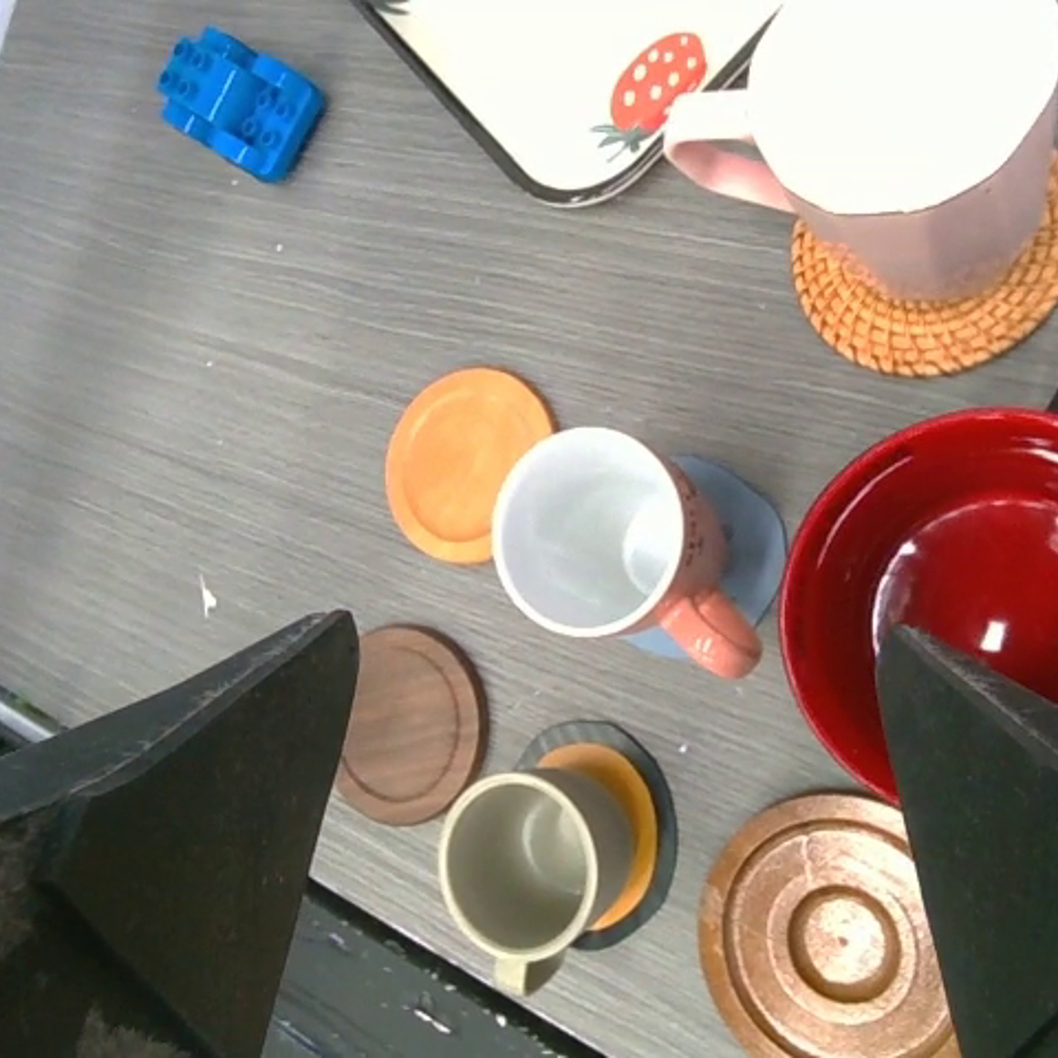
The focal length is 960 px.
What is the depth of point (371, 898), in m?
0.43
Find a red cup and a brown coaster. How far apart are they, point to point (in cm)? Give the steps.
Red cup: at (1008, 534), depth: about 31.8 cm
Brown coaster: at (417, 721), depth: about 42.8 cm
Difference across the image: about 23.7 cm
Depth difference = 42.8 - 31.8 = 11.0 cm
Total distance = sqrt(difference across the image^2 + depth difference^2) = sqrt(23.7^2 + 11.0^2) = 26.1 cm
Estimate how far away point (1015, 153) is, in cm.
24.5
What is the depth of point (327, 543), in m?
0.47
